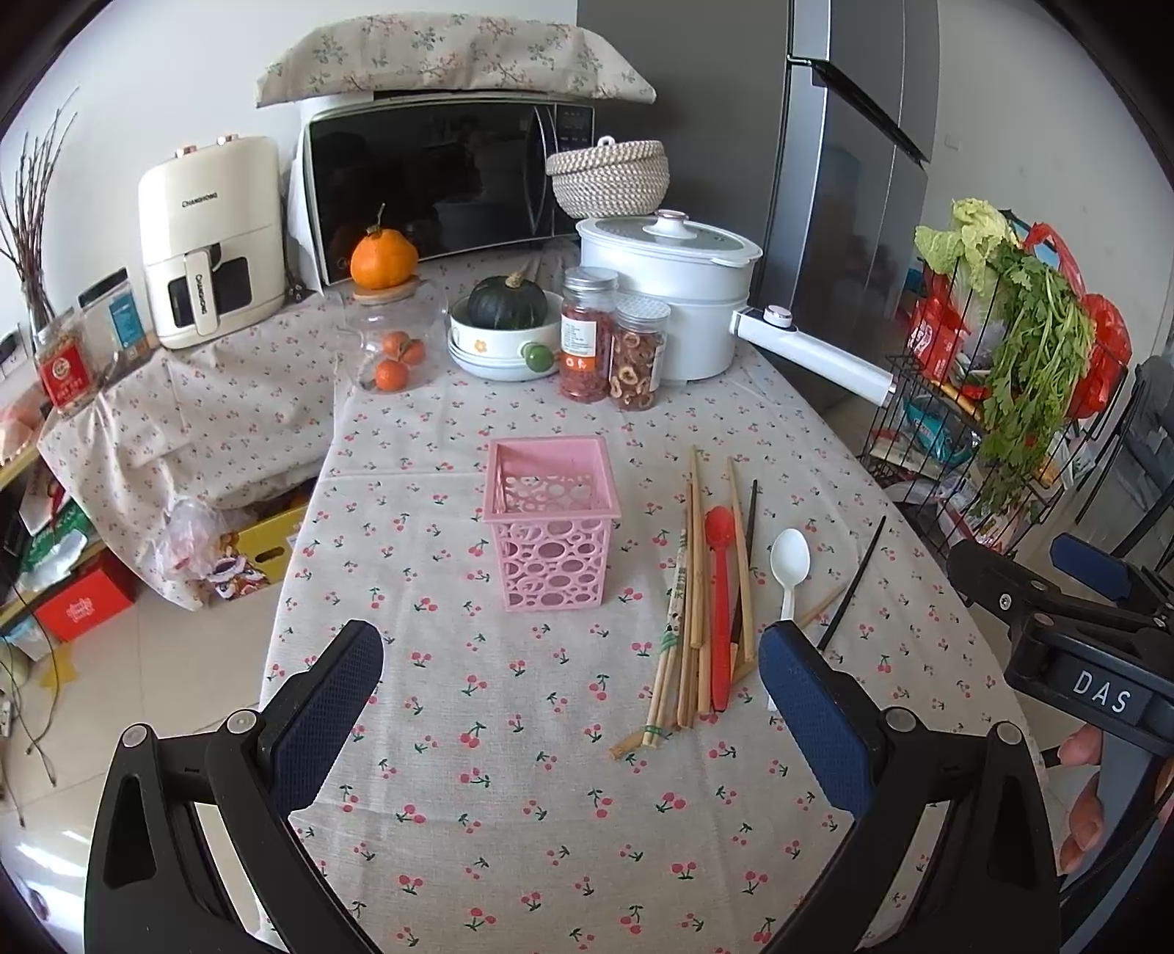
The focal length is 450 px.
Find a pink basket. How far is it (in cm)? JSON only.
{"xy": [544, 551], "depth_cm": 27.4}
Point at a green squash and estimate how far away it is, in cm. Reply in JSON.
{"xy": [503, 303], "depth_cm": 49.8}
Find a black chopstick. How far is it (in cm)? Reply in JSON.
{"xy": [862, 568], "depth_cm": 34.2}
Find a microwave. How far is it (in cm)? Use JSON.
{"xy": [454, 166], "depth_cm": 50.3}
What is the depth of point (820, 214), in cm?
54.7
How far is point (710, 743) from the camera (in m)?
0.24
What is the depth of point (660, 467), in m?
0.44
